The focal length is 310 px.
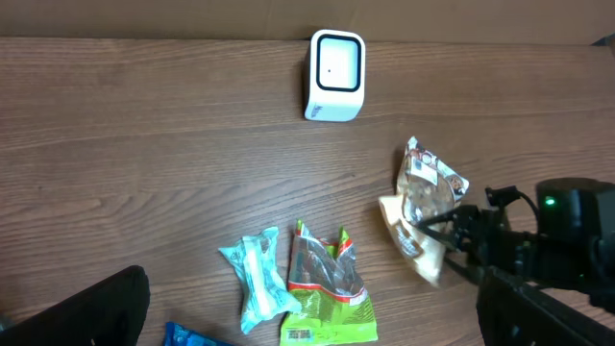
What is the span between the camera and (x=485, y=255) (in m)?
0.399

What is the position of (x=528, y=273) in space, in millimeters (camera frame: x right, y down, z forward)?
(261, 119, 368)

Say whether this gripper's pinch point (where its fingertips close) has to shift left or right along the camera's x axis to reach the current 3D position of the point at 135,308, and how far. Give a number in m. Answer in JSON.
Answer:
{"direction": "left", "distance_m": 0.049}

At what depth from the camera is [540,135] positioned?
0.655 metres

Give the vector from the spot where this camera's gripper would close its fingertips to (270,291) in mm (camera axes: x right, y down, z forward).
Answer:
(-49, 120, 310)

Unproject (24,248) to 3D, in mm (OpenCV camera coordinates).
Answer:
(-359, 94, 389)

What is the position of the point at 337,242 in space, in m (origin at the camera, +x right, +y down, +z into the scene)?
(0.044, 0.107, 0.486)

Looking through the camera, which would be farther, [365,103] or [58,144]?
[365,103]

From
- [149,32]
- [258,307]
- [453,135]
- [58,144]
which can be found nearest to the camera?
[258,307]

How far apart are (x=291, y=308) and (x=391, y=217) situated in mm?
201

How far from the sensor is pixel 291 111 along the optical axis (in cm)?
53.0

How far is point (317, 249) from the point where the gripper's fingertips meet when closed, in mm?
339

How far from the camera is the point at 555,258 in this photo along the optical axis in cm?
34.5

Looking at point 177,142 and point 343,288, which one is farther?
point 177,142

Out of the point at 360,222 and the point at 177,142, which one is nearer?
the point at 177,142

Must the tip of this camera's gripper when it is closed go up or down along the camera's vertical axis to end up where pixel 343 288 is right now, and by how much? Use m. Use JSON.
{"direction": "down", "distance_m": 0.120}

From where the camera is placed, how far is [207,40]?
1.731 ft

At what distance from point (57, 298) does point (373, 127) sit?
52.0cm

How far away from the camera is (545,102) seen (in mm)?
685

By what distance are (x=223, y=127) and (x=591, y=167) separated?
0.766 meters

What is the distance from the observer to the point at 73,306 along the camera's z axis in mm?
68

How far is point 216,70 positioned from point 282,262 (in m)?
0.328

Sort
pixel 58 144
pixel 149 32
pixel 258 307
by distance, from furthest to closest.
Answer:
1. pixel 149 32
2. pixel 58 144
3. pixel 258 307

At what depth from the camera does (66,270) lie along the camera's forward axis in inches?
15.49

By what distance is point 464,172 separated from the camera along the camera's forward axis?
582 millimetres

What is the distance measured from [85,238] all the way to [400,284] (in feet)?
1.499

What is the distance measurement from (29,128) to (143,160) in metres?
0.155
